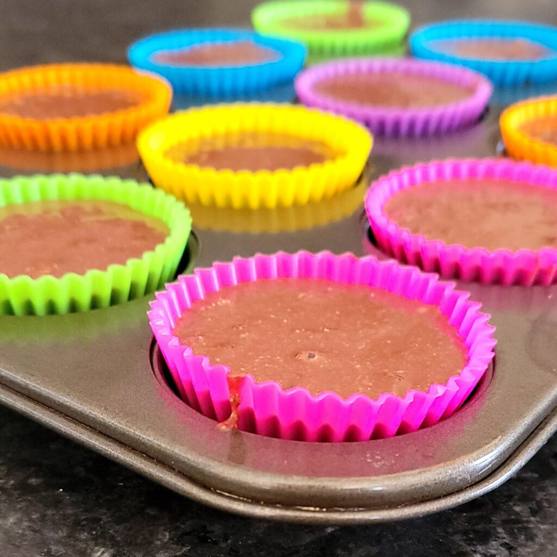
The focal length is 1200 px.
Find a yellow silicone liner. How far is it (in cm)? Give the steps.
Pixel: (260, 180)
Edge pixels: (140, 155), (367, 153)
Size in pixels = sqrt((367 - 140)**2 + (155 - 153)**2) = 227 px
Actual size ~ 6.5 cm
Distance = focal length * actual size / size in pixels = 1200 * 6.5 / 227 = 34.4 cm
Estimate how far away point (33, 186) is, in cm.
33.1
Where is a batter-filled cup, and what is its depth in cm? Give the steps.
Pixel: (321, 346)
Edge pixels: (154, 332), (491, 354)
Size in pixels = sqrt((491 - 154)**2 + (354 - 332)**2) = 338 px
Actual size ~ 7.3 cm
Distance = focal length * actual size / size in pixels = 1200 * 7.3 / 338 = 25.9 cm
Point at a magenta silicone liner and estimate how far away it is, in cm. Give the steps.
Pixel: (298, 401)
Edge pixels: (159, 346), (490, 360)
Size in pixels = sqrt((490 - 159)**2 + (360 - 346)**2) = 331 px
Actual size ~ 6.8 cm
Distance = focal length * actual size / size in pixels = 1200 * 6.8 / 331 = 24.7 cm
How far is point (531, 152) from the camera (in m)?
0.356
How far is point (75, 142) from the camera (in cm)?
37.2
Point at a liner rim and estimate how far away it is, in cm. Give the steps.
Pixel: (437, 389)
Edge pixels: (149, 308), (495, 342)
Size in pixels = sqrt((495 - 149)**2 + (342 - 308)**2) = 348 px
Actual size ~ 7.4 cm
Distance = focal length * actual size / size in pixels = 1200 * 7.4 / 348 = 25.5 cm
